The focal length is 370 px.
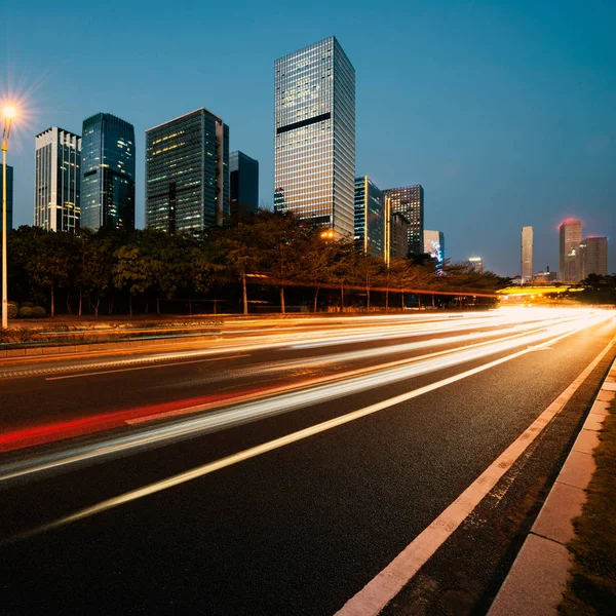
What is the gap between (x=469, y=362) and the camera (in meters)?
10.9

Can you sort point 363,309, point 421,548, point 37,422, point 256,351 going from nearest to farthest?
point 421,548 < point 37,422 < point 256,351 < point 363,309

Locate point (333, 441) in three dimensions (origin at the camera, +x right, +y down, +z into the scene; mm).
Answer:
(315, 1677, 4680)

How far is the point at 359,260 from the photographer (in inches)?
2024

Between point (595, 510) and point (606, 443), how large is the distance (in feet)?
6.00

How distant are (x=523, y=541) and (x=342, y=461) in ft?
5.99

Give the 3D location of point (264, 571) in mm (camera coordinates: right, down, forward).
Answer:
(-282, 1700, 2414)

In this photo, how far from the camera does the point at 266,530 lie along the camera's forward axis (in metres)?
2.86

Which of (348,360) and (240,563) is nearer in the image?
(240,563)

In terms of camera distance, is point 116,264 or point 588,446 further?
point 116,264

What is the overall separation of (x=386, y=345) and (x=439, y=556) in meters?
12.9

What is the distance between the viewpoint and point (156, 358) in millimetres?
11453

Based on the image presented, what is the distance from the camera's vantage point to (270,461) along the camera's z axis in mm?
4074

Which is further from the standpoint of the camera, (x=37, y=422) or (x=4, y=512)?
(x=37, y=422)

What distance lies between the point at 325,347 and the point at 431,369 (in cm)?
543

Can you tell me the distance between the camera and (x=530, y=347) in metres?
14.8

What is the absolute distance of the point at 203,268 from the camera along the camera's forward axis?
31.2m

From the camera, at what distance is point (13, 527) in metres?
2.89

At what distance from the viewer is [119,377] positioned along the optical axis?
28.0ft

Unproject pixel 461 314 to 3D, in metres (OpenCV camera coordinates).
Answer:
(21.29, 0.93, 51.88)

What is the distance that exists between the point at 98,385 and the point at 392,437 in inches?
239

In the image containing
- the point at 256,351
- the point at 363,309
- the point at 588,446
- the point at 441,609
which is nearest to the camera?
the point at 441,609

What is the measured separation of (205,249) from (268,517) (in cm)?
3201
